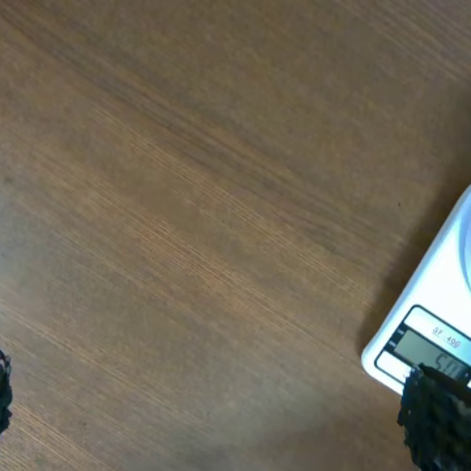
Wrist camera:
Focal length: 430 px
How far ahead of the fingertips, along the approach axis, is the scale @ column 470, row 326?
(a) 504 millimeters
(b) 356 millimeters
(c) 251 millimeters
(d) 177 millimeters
d
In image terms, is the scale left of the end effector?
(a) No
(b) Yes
a
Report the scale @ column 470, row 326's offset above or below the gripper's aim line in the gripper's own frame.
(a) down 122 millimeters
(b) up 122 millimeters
a
